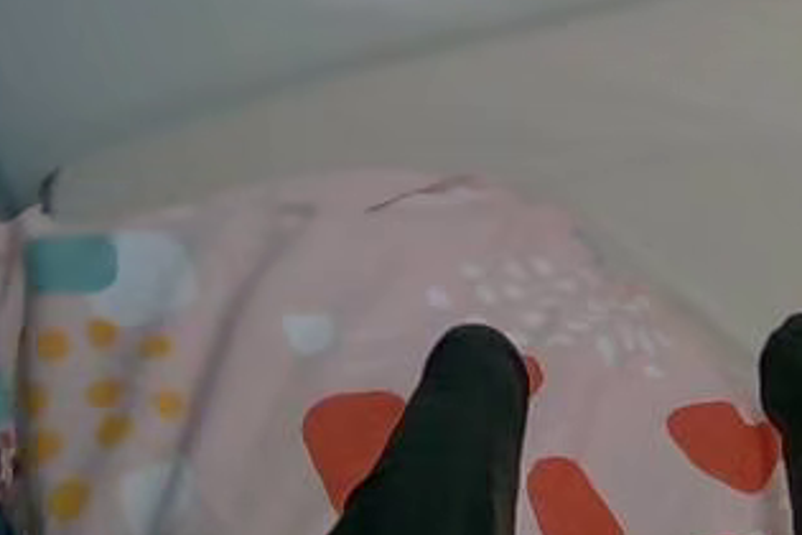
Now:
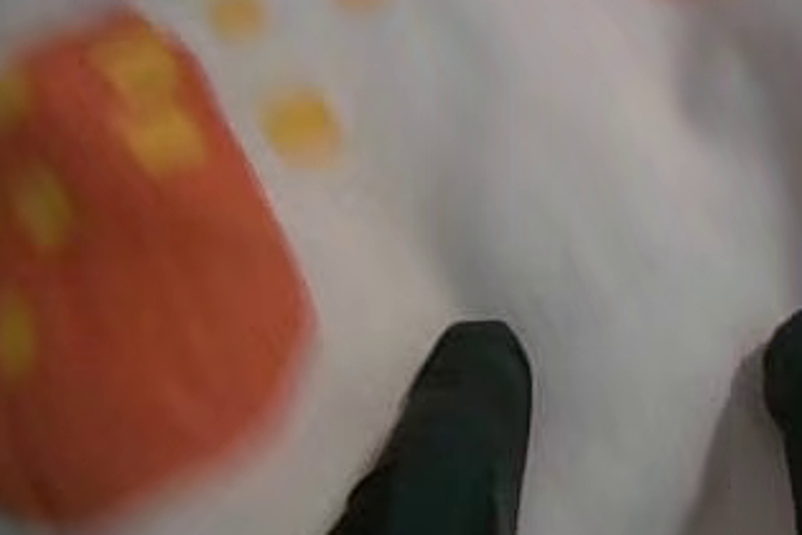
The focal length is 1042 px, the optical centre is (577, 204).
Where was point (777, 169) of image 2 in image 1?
out of view
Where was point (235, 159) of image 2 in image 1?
out of view
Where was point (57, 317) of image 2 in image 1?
out of view
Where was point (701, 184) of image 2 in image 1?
out of view
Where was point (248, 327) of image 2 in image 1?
out of view
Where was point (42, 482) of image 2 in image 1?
out of view
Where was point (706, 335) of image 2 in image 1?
out of view
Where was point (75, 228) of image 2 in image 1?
out of view
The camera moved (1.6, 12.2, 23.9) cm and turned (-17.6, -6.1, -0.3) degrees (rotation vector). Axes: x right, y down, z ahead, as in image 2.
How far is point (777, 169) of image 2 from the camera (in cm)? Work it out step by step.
In image 1: out of view, so can't triangulate
Depth ≈ 11.6 cm
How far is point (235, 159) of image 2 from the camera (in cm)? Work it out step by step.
In image 1: out of view, so can't triangulate
Depth ≈ 11.4 cm
